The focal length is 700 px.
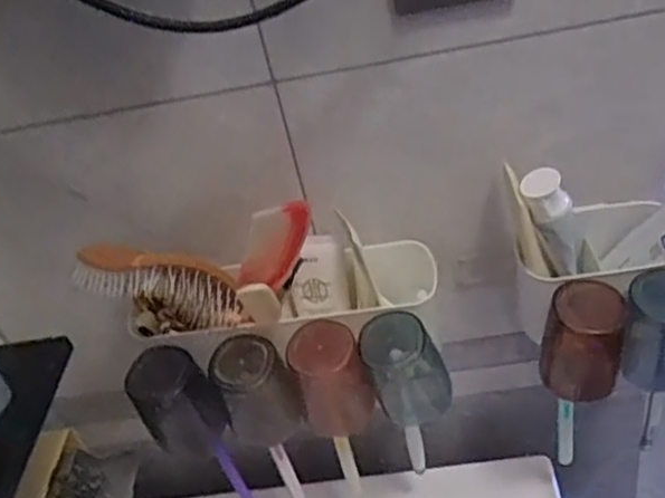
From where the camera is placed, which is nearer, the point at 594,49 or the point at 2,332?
the point at 594,49

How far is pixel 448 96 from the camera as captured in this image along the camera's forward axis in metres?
0.548

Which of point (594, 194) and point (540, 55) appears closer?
point (540, 55)

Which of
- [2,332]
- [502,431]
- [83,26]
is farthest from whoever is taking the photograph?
[502,431]

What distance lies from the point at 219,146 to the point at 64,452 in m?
0.340

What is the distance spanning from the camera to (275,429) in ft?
1.988

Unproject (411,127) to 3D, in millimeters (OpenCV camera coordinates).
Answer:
(65, -98, 570)

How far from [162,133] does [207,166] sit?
45 millimetres

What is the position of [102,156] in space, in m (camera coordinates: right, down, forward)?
(-0.186, -0.074, 0.576)

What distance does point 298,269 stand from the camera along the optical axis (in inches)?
23.44

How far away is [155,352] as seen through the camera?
56.9 centimetres

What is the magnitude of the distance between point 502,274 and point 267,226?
9.43 inches

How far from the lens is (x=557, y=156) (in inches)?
22.81

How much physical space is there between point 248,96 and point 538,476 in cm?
46.8

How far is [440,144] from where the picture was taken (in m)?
0.577

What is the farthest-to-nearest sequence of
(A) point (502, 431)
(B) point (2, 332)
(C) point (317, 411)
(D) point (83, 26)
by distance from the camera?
1. (A) point (502, 431)
2. (B) point (2, 332)
3. (C) point (317, 411)
4. (D) point (83, 26)

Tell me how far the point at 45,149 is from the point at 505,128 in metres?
0.367

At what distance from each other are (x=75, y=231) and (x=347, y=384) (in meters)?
0.268

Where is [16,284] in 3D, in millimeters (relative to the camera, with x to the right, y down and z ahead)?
(-286, 32, 649)

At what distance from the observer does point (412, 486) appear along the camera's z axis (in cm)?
73.1

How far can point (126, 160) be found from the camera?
579 millimetres

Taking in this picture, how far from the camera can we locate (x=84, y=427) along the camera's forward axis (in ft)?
2.451

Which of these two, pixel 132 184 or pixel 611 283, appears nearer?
pixel 611 283
